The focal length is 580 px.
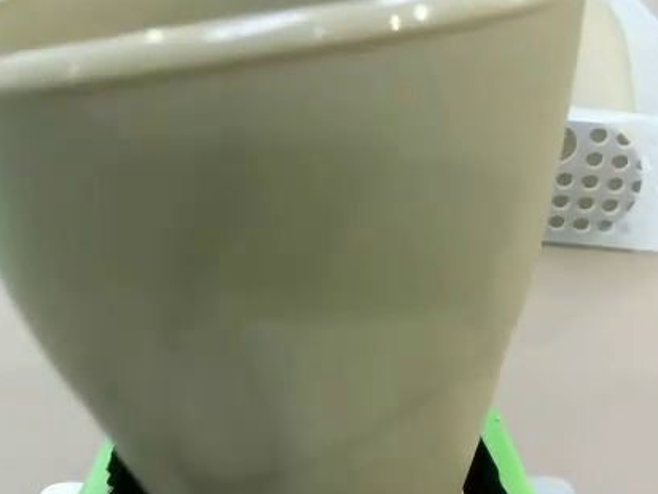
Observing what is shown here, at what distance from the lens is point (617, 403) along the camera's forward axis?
0.618ft

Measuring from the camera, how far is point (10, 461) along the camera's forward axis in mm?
186

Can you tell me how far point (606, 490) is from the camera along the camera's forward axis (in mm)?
162

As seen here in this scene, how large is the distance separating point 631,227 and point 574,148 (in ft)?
0.184

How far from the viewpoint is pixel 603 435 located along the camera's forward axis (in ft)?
0.587

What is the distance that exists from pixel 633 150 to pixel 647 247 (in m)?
0.061

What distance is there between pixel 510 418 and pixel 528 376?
0.83 inches

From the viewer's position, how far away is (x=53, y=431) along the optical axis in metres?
0.198

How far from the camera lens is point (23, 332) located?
0.244 m

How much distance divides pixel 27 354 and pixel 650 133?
0.928ft

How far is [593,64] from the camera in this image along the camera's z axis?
0.267 m

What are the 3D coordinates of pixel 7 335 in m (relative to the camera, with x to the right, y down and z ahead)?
(-0.152, 0.042, 0.242)

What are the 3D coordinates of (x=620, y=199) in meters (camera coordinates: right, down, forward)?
(0.131, -0.021, 0.237)

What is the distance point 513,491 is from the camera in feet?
0.337

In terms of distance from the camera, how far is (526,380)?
203 millimetres

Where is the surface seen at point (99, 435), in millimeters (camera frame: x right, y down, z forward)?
(-85, 71, 196)

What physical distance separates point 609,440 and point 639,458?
0.043 feet

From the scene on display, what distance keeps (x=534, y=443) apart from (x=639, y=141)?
12.8 centimetres
